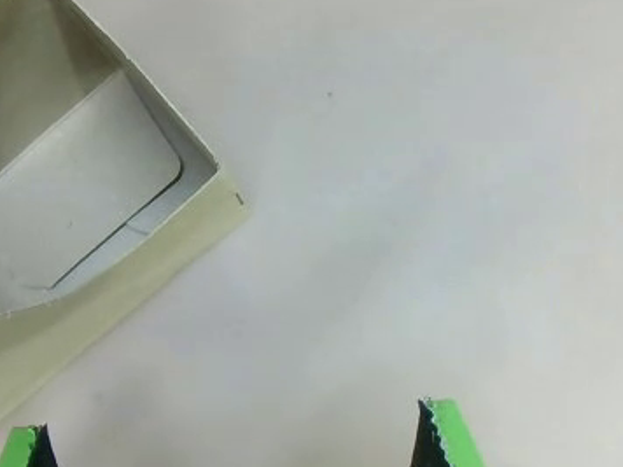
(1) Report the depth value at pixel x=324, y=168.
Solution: 9.8 in or so.
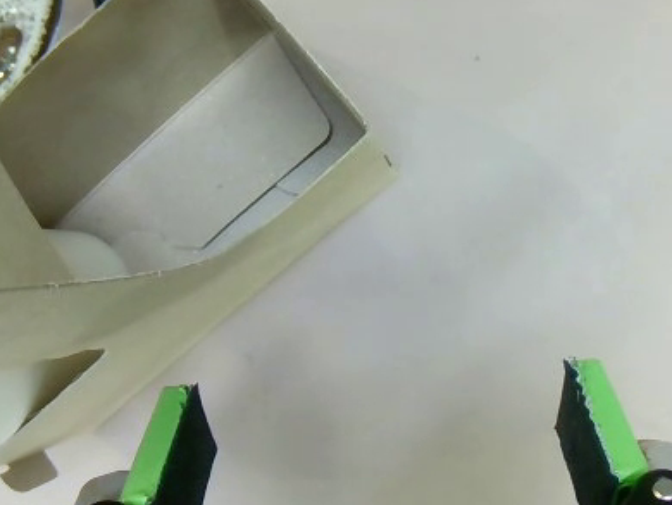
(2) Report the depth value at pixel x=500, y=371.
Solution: 9.2 in or so.
